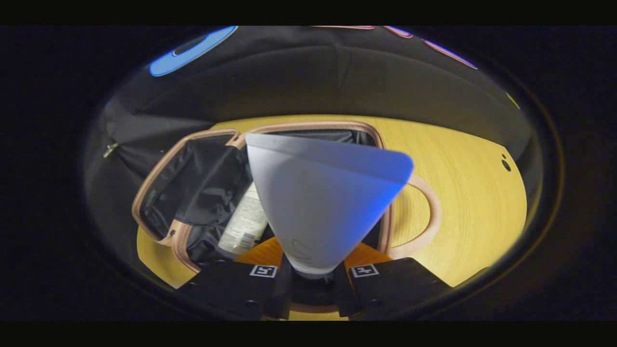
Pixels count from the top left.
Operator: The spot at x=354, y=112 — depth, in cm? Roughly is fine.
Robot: 32 centimeters.
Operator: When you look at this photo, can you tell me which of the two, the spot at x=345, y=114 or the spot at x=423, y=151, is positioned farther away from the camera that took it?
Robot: The spot at x=345, y=114.
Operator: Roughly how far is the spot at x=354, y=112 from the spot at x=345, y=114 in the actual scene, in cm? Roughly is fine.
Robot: 3 centimeters.
